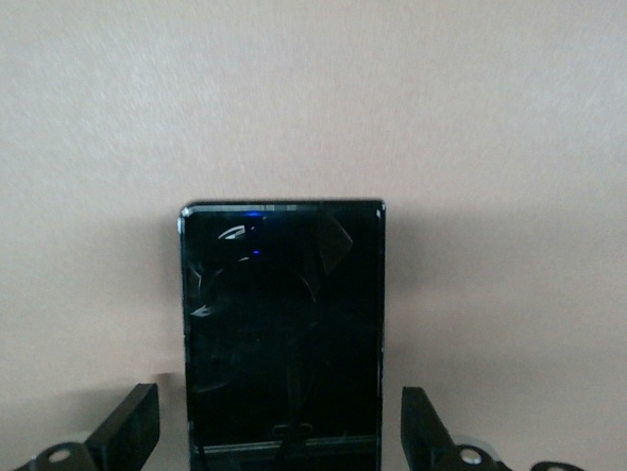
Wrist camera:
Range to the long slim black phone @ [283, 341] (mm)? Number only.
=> 138
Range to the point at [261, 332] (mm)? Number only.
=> 137
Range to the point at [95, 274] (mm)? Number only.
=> 143
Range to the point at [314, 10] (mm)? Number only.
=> 142
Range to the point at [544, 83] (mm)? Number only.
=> 156
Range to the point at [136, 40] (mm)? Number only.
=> 136
